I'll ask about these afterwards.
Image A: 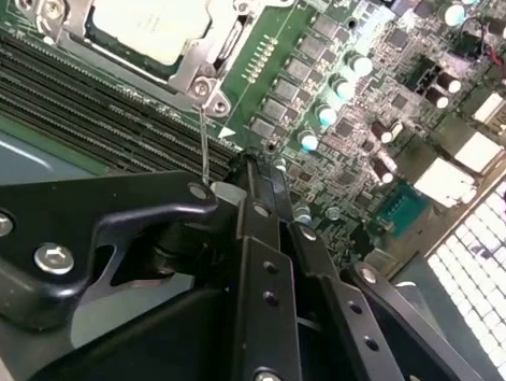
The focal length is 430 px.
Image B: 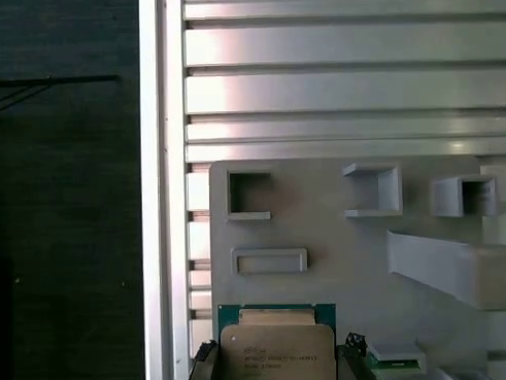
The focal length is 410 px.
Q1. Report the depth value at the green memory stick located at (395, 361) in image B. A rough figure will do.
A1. The green memory stick located at (395, 361) in image B sits about 299 millimetres away.

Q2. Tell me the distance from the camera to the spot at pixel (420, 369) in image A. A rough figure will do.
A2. The depth is 99 millimetres.

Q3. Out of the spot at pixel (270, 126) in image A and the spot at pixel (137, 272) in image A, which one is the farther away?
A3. The spot at pixel (270, 126) in image A is the more distant one.

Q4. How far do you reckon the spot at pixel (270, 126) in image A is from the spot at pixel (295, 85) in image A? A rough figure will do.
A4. 22 millimetres or so.

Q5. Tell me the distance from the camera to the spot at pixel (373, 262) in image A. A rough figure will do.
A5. I'd estimate 222 millimetres.

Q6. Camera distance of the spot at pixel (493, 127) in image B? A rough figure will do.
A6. 334 millimetres from the camera.

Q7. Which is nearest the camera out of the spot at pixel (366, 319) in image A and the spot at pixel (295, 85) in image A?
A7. The nearer one is the spot at pixel (366, 319) in image A.

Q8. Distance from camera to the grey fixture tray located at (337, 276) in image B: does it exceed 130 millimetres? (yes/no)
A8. yes

